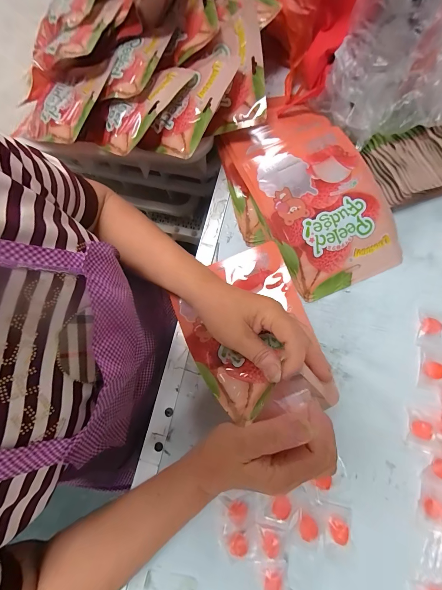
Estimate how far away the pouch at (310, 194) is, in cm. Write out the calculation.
Endpoints: (268, 122), (363, 280)
True size ~ 26.3 cm
Size in pixels = sqrt((363 - 268)**2 + (280 - 122)**2) = 184 px
Focal length ~ 270 px
Distance = focal length * true size / size in pixels = 270 * 26.3 / 184 = 38.6 cm
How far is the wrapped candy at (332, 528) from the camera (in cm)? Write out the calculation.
Endpoints: (332, 502), (332, 546)
True size ~ 4.7 cm
Size in pixels = 546 - 502 = 44 px
Distance = focal length * true size / size in pixels = 270 * 4.7 / 44 = 28.8 cm
